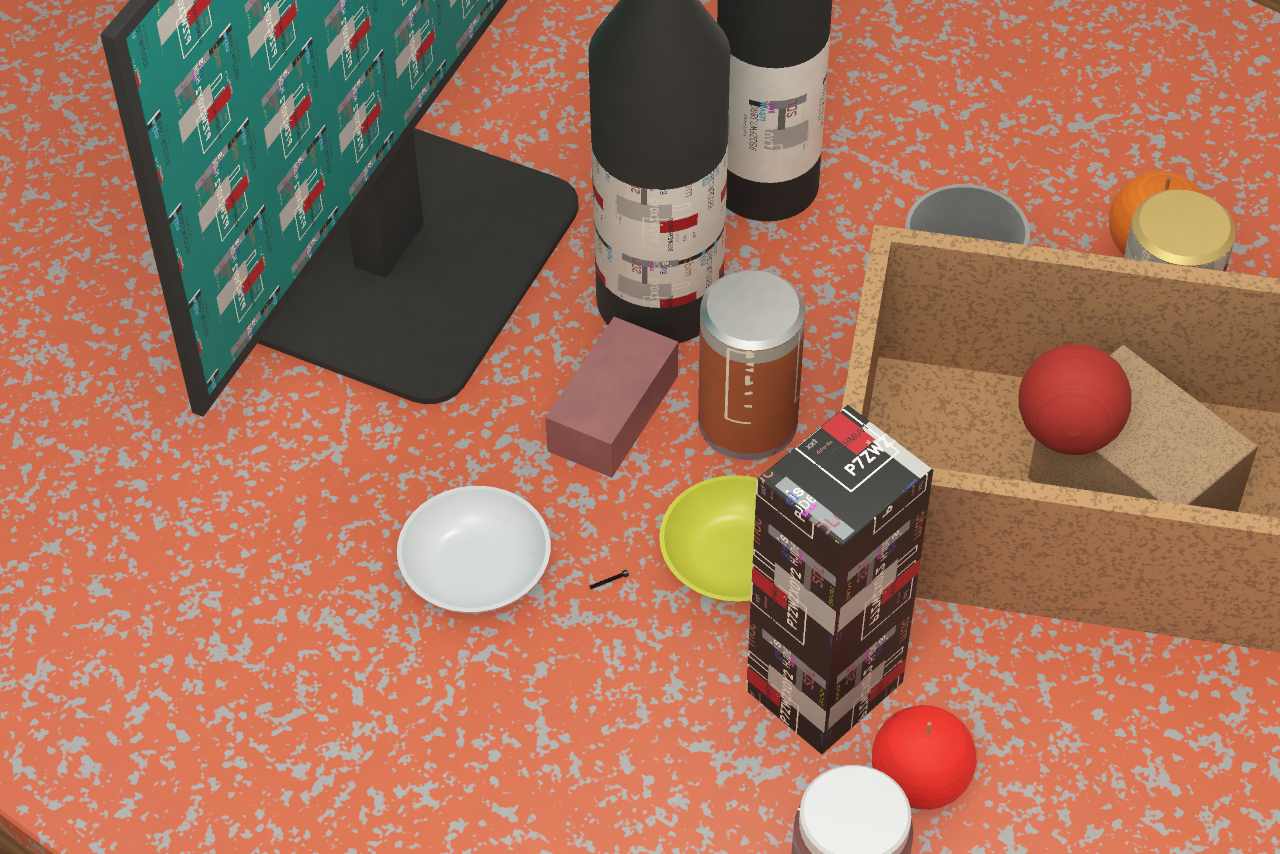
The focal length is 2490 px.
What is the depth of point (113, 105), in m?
1.84
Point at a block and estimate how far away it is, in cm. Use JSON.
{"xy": [612, 397], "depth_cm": 162.7}
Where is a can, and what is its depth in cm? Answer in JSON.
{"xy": [750, 364], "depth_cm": 155.6}
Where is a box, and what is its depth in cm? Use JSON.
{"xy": [835, 576], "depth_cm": 135.6}
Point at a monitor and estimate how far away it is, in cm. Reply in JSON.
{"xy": [306, 155], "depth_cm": 151.7}
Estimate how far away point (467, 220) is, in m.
1.76
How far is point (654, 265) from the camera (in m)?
1.64
